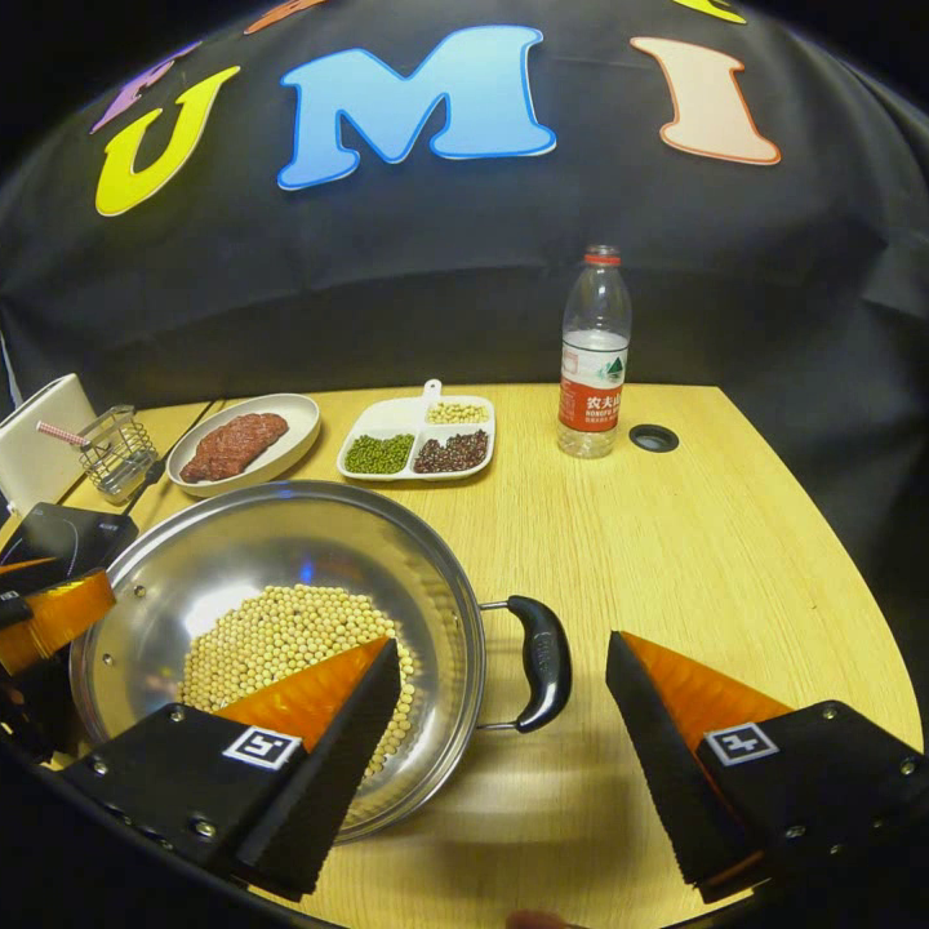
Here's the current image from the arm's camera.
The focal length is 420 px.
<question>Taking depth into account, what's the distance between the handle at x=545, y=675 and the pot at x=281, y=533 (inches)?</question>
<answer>9</answer>
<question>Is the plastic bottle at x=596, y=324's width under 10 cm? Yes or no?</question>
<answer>yes</answer>
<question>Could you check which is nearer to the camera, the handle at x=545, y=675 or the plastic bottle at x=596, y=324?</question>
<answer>handle</answer>
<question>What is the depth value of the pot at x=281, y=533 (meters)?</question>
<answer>0.27</answer>
